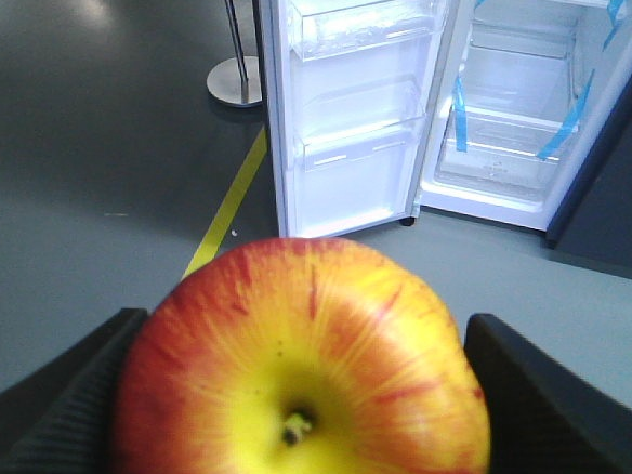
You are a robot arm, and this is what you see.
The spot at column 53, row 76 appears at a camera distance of 198.8 cm.
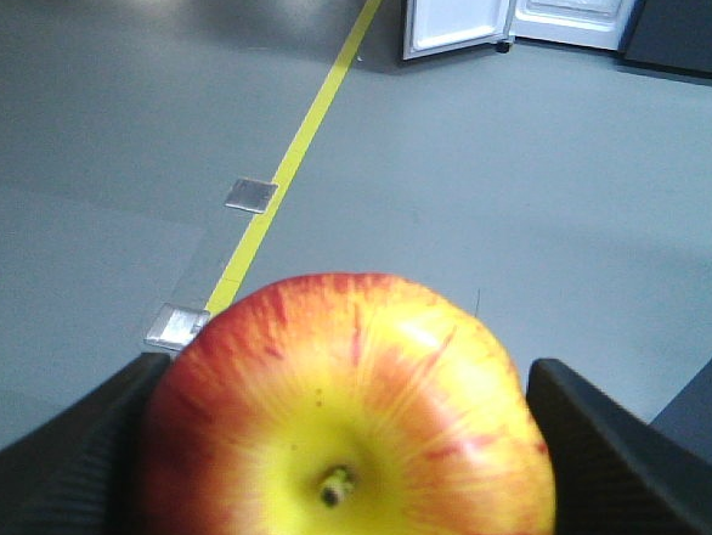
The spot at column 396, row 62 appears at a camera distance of 204.1 cm.
